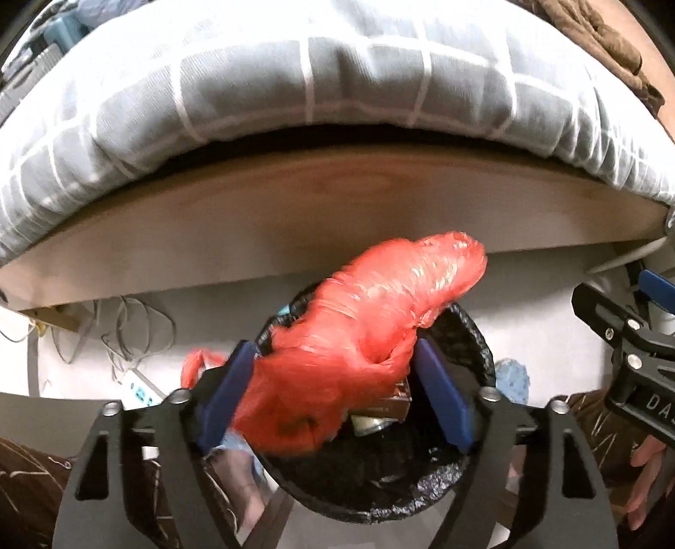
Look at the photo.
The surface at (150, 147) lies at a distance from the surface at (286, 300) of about 47.2cm.
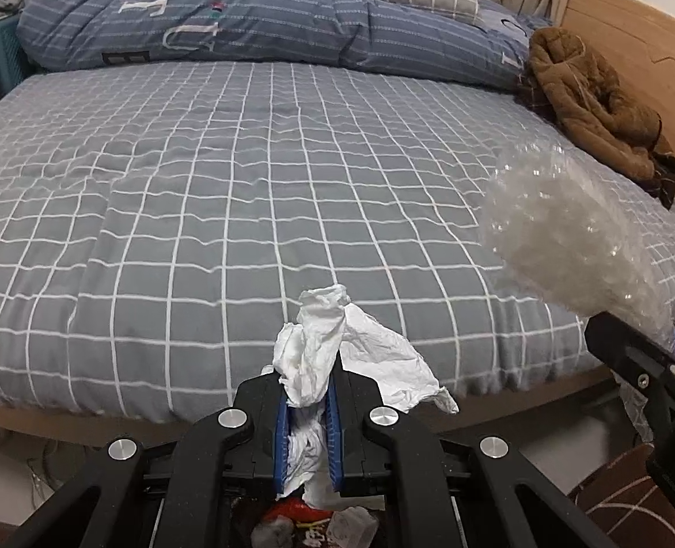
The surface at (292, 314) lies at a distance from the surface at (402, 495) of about 23.4cm.
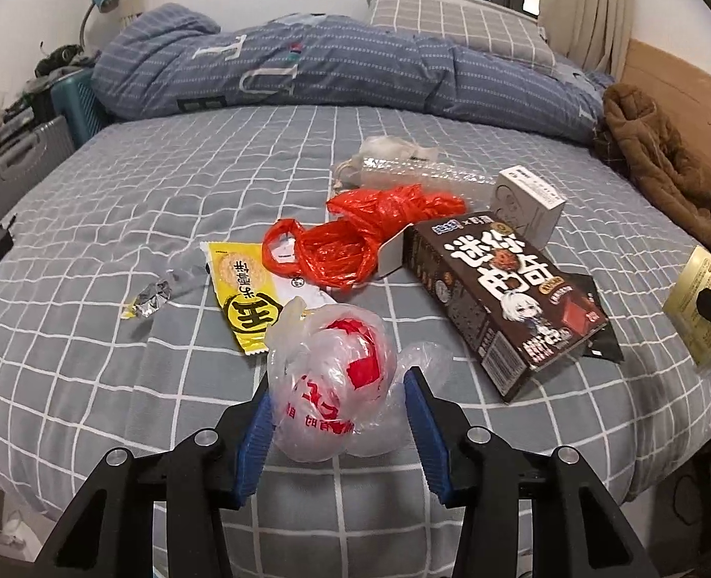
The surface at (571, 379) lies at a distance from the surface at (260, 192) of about 36.2cm.
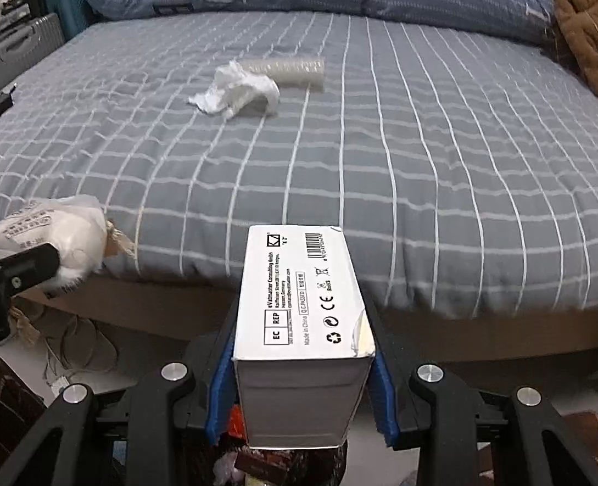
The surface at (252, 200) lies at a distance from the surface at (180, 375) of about 24.4cm.
